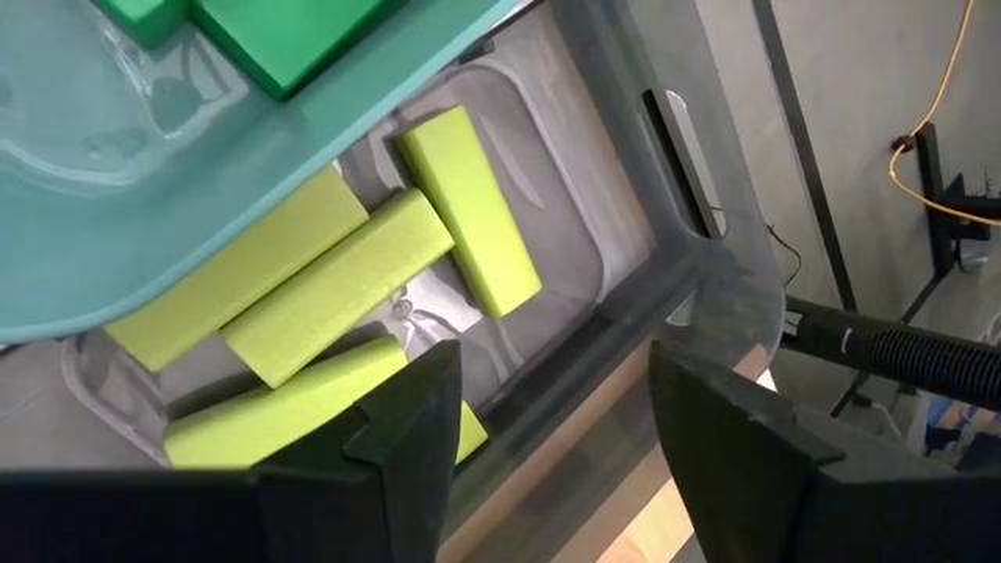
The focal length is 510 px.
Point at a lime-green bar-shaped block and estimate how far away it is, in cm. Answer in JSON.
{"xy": [443, 149], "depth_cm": 17.7}
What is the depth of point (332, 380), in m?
0.171
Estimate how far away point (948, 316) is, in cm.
238.8
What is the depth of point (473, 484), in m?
0.215
